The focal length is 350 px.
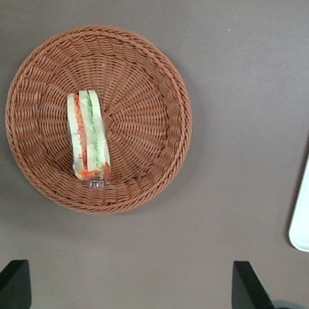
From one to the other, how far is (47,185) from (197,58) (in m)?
0.326

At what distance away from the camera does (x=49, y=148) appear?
1.948 ft

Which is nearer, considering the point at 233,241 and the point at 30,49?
the point at 30,49

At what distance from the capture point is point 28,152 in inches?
22.44

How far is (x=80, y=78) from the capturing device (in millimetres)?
570

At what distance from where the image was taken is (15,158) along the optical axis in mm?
555

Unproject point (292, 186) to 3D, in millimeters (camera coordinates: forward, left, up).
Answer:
(600, -243, -55)

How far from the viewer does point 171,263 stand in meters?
0.636

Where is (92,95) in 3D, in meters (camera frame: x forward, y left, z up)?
(0.548, 0.098, 0.094)

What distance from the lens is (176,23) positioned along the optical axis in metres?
0.562

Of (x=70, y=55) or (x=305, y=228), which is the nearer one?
(x=70, y=55)

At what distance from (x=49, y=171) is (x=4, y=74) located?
0.182 m

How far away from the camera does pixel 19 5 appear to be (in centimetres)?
56.7

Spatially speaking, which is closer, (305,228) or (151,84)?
(151,84)

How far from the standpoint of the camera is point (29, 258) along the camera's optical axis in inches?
25.44

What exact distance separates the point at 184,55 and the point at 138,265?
1.267ft
